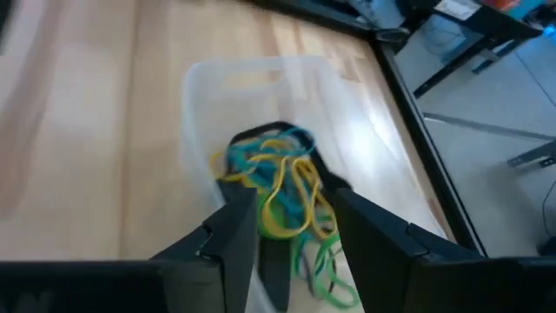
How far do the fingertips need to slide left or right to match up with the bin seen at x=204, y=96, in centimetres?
left: 8.1 centimeters

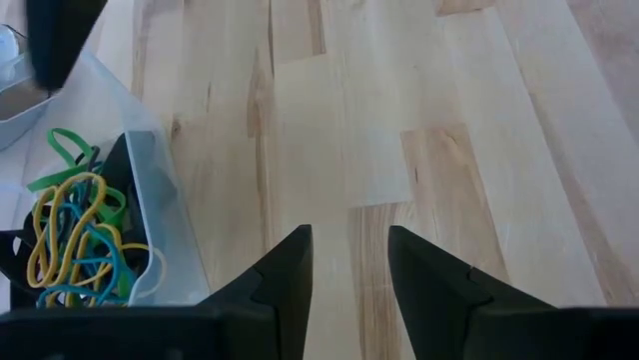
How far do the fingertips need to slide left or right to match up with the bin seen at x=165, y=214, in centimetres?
left: 12.4 centimeters

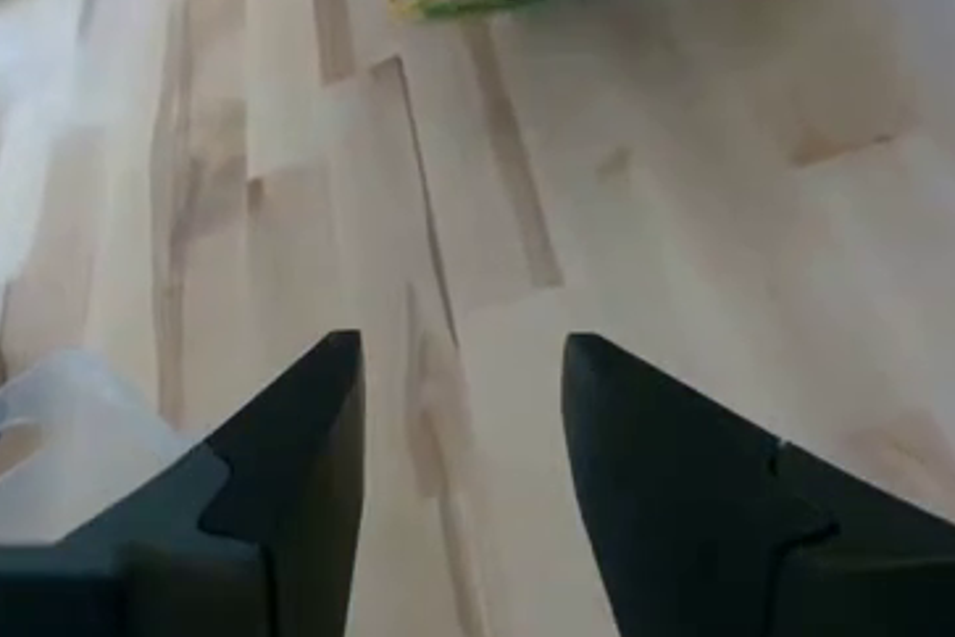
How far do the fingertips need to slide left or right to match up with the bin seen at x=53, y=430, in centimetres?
left: 15.8 centimeters

